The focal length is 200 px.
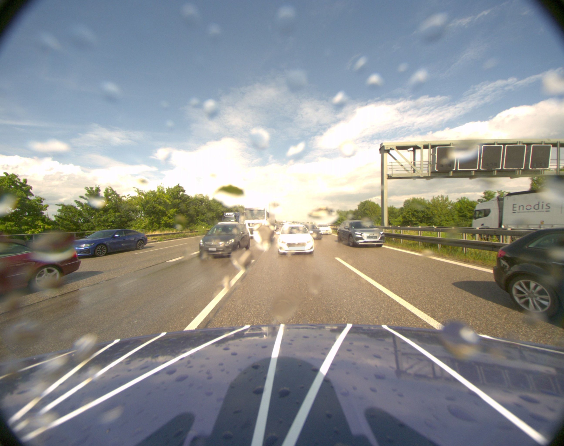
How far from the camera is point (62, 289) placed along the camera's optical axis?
5.51m

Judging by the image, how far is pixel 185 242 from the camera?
744 inches

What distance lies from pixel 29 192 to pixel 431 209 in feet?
210

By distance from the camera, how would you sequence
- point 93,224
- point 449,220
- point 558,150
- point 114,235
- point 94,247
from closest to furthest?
point 94,247 < point 114,235 < point 558,150 < point 93,224 < point 449,220

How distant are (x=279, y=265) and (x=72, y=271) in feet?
20.7

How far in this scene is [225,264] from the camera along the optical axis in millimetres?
8491

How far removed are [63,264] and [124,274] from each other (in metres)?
1.91

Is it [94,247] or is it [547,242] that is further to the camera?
[94,247]

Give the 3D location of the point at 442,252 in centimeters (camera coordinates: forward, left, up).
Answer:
(873, -701, -122)

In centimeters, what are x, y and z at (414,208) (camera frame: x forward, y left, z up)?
(4952, -3291, 424)

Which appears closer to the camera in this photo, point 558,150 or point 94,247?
point 94,247

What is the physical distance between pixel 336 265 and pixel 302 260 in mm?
1788

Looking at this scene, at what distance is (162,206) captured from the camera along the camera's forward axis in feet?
98.5

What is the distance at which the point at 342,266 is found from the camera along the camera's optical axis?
290 inches

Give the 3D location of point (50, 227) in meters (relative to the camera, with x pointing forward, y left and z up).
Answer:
(16.88, 19.80, -0.16)

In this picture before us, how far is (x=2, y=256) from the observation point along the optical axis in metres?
4.83

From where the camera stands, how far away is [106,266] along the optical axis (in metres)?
8.61

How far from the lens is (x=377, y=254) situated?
31.4ft

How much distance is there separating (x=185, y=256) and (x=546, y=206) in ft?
80.5

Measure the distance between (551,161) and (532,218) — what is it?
4.53 m

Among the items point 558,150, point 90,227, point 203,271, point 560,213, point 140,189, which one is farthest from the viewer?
point 140,189

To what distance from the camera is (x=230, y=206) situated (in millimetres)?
56566

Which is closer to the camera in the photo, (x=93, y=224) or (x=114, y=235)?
(x=114, y=235)
